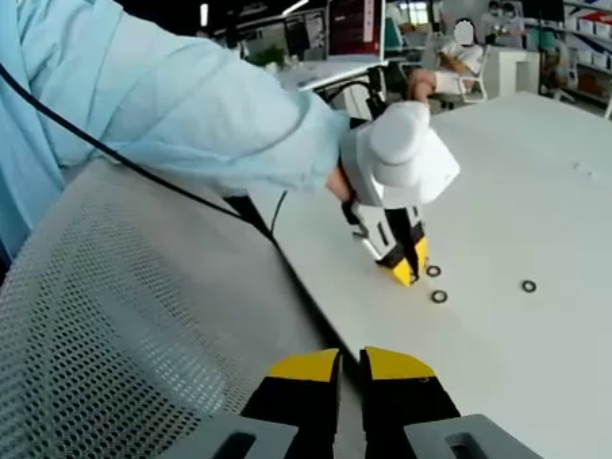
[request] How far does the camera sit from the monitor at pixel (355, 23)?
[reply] 69.1 cm
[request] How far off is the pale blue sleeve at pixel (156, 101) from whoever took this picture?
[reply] 19.1 cm
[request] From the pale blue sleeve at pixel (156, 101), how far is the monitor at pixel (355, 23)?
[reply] 77.0 cm
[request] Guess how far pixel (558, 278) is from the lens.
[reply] 25.4 cm
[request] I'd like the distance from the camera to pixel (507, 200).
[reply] 39.0 cm
